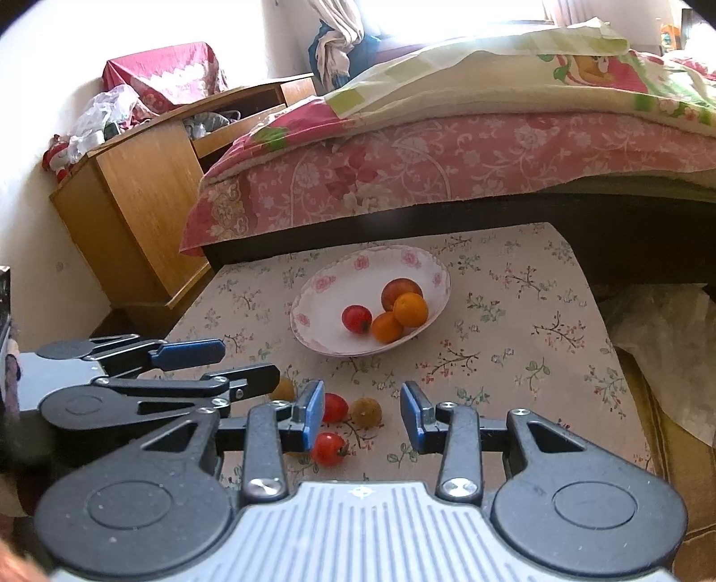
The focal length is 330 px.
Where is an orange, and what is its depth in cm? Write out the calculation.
Location: (408, 308)
Edges: (402, 294), (419, 326)
Apparent size = √((419 - 402)² + (326 - 294)²) = 36 px
Actual size ≈ 3.4 cm
Distance from the camera = focal length × actual size / apparent size = 330 × 3.4 / 36 = 31.2 cm
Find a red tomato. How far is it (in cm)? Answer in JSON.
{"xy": [329, 449], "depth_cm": 24.7}
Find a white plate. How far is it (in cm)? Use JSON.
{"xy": [356, 280], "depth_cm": 42.5}
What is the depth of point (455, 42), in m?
0.38
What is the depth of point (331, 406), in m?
0.28
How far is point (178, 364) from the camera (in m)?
0.20
